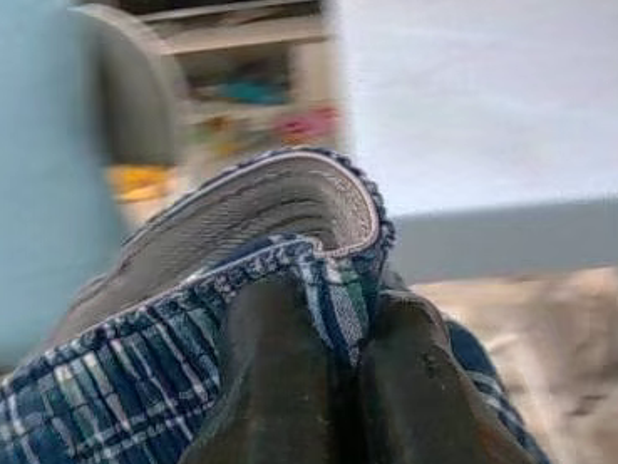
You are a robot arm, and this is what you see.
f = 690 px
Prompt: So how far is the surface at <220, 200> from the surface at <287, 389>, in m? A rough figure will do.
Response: 0.07 meters.

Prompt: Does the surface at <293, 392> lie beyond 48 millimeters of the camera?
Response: Yes.

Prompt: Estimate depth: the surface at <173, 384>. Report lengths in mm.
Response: 108 millimeters.

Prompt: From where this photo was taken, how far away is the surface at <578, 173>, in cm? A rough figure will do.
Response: 38 centimeters.

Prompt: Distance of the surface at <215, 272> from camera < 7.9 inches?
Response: Yes.

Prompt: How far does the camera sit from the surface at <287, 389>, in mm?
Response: 67 millimeters.

